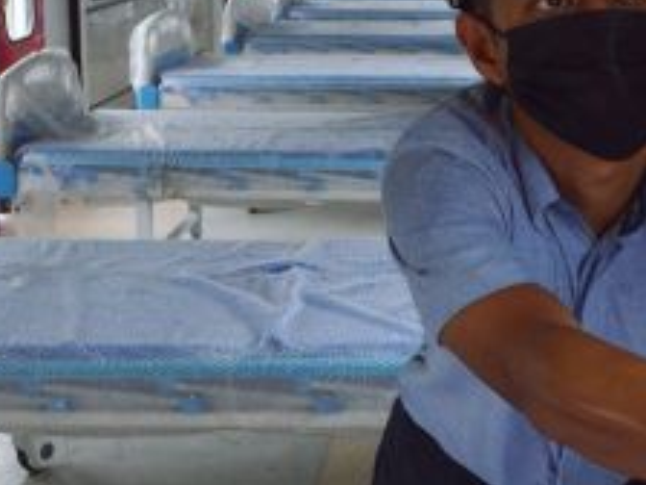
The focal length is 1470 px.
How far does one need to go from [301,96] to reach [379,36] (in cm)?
224

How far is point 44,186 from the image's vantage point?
6.10 metres

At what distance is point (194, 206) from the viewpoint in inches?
277

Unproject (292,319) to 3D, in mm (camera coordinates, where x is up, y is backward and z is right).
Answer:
(-188, -3714, -72)

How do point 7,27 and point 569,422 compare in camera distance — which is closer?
point 569,422

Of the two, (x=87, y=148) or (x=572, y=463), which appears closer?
(x=572, y=463)

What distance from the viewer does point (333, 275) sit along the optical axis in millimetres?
4084

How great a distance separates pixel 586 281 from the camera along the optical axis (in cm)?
186

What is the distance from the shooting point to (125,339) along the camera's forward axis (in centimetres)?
359

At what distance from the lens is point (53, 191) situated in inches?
242

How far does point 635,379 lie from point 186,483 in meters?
3.42

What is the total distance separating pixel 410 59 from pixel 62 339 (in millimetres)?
6349

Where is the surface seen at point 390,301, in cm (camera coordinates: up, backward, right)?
(-15, -385, 18)

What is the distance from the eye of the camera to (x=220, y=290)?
3978 millimetres

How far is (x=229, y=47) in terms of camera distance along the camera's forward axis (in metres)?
10.5

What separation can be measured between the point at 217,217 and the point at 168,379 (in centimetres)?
518

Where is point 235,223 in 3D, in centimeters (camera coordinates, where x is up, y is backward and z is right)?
(11, -853, -49)

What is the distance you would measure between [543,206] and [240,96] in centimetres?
666

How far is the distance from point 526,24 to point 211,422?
205 cm

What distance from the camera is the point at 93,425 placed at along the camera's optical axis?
3.62m

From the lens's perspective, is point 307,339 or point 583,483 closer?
point 583,483

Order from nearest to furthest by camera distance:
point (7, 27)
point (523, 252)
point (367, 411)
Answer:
1. point (523, 252)
2. point (367, 411)
3. point (7, 27)

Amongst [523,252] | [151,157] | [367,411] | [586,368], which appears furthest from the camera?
[151,157]
